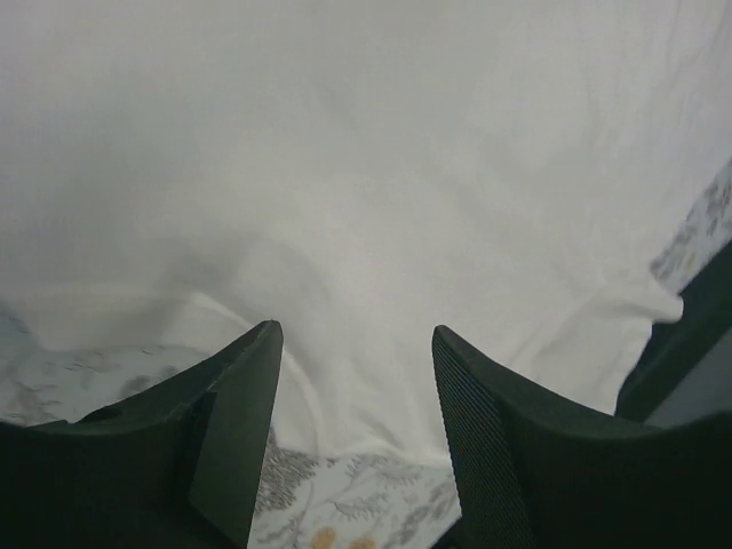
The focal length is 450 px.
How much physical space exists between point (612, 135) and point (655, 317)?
0.644 ft

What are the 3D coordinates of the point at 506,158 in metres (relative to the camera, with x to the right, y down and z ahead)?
(0.090, -0.073, 0.271)

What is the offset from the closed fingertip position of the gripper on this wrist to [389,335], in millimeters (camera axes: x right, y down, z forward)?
(21, 17, 126)

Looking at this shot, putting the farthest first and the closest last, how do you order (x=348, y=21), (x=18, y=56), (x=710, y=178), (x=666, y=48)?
(x=710, y=178) > (x=666, y=48) > (x=348, y=21) > (x=18, y=56)

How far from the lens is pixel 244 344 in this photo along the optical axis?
0.120 meters

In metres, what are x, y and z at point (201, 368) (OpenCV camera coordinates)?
(-0.035, 0.020, 0.101)

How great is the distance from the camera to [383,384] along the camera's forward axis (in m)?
0.287

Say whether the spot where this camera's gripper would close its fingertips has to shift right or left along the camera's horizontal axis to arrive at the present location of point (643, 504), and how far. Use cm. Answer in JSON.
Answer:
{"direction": "right", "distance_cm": 3.0}

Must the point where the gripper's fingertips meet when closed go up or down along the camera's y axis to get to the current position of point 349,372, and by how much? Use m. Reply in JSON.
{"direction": "down", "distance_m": 0.038}

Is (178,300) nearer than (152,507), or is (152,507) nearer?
(152,507)

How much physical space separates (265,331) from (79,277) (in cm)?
10.9

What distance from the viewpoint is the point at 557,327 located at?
0.348m

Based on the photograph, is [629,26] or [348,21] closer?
[348,21]

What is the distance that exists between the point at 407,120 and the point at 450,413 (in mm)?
165

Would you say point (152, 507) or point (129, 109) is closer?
point (152, 507)

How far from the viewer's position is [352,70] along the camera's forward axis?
0.213 metres

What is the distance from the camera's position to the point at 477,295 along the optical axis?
0.298 meters

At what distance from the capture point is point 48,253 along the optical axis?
182 mm

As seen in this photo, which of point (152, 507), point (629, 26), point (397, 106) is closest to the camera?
point (152, 507)

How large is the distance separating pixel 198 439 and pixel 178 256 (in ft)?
0.474

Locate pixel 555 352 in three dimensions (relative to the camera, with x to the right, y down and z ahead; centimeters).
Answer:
(15.9, 5.9, 35.8)

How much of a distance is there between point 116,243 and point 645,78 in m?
0.343

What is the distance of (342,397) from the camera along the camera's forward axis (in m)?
0.275

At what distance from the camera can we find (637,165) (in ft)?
1.078

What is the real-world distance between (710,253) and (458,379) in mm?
440

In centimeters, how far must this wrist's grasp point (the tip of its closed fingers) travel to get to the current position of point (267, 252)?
9.1

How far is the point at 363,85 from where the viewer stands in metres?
0.217
